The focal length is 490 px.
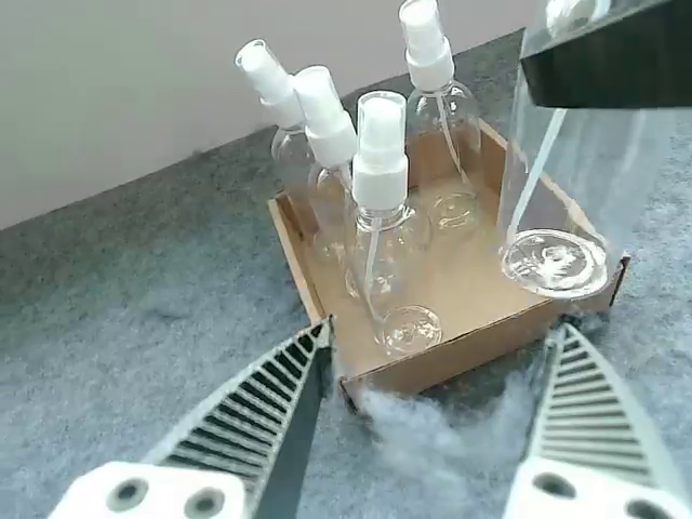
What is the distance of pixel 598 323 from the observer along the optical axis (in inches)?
10.18

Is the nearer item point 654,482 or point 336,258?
point 654,482

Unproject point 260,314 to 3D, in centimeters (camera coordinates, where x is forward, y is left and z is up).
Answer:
(31.8, 5.5, -3.6)

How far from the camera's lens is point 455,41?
0.464m

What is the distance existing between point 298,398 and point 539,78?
0.283 feet

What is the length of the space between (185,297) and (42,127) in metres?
0.210

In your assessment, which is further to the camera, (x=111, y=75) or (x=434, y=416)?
(x=111, y=75)

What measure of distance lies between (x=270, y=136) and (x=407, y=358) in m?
0.296

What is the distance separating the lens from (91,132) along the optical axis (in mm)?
426

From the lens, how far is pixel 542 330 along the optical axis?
0.816ft

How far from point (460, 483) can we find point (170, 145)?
377 mm

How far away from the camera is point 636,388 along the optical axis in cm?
23.3

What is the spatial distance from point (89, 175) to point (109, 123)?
0.057 metres

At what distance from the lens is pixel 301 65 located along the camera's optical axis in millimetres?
438

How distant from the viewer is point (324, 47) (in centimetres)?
43.3

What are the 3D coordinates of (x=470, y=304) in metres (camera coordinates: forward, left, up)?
(0.284, -0.073, -0.026)

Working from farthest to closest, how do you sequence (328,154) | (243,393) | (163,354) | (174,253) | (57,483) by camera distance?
1. (174,253)
2. (163,354)
3. (57,483)
4. (328,154)
5. (243,393)

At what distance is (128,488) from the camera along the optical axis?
0.076 m

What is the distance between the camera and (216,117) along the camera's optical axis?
0.449 meters

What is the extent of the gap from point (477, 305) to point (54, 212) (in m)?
0.393

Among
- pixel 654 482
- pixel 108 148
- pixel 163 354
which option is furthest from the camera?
pixel 108 148

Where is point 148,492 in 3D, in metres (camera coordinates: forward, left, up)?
(0.074, 0.030, -0.035)

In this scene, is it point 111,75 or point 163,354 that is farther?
point 111,75
